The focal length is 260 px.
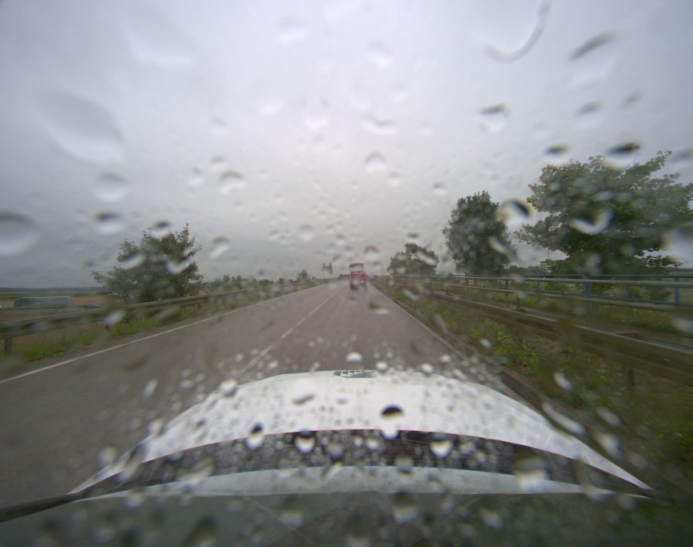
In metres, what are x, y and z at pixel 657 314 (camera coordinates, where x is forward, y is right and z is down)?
(5.83, 6.88, 0.94)

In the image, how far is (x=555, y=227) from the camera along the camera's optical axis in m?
10.9

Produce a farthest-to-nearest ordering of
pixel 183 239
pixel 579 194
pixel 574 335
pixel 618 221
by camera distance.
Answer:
pixel 183 239 > pixel 579 194 > pixel 618 221 > pixel 574 335

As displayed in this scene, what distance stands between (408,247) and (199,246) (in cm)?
2825

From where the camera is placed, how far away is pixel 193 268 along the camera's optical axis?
1477 cm

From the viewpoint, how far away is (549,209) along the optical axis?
10338mm

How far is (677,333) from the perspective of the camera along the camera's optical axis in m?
5.22

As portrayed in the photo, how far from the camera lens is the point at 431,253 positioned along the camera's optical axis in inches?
1458

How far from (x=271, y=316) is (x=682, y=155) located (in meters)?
9.71

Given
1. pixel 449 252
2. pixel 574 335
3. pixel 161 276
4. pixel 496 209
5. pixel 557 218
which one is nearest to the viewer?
pixel 574 335

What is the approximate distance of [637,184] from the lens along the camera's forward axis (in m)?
2.55

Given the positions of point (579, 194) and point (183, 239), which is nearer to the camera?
point (579, 194)

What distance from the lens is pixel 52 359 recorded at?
4.98m

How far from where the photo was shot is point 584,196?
30.5 feet

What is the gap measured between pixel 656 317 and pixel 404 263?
144 feet

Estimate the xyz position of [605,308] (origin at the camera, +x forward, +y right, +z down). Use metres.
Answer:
(7.55, 7.42, 1.05)

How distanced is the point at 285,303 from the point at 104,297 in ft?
30.0

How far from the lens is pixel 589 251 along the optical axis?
31.9 ft

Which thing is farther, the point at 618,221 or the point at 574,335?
the point at 618,221

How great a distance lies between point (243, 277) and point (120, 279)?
579 inches

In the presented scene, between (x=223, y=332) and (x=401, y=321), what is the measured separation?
16.9ft

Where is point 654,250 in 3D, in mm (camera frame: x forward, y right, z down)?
(9012, 10522, -754)

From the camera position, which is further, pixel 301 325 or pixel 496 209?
pixel 496 209
